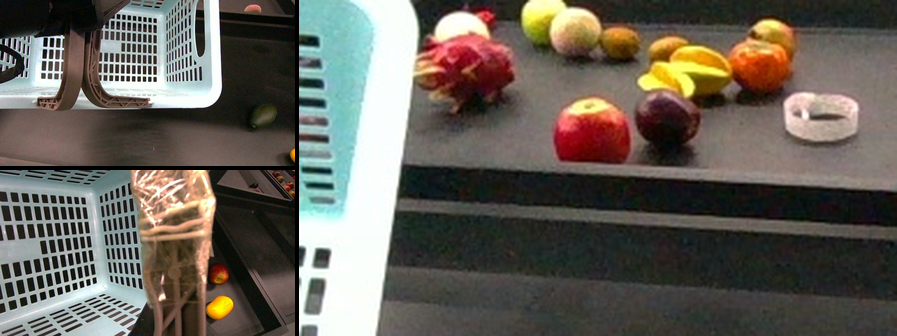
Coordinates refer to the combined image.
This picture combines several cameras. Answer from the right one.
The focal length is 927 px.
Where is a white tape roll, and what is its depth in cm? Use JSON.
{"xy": [822, 117], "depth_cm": 120.9}
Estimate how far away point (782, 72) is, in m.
1.309
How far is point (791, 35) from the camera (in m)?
1.378
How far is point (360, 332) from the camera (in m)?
0.307
